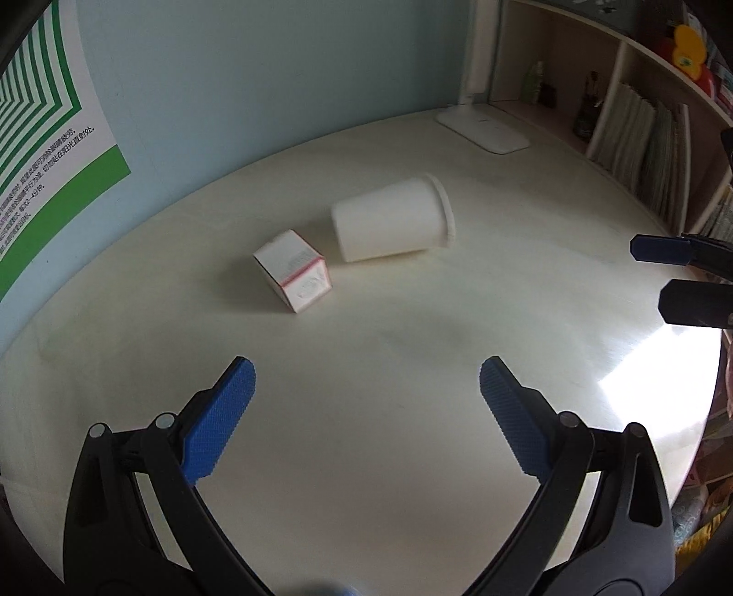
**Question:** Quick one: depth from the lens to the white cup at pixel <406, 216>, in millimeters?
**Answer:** roughly 198mm

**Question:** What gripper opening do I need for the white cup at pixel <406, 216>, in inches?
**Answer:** roughly 2.0in

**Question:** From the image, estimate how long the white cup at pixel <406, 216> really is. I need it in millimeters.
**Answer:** roughly 85mm

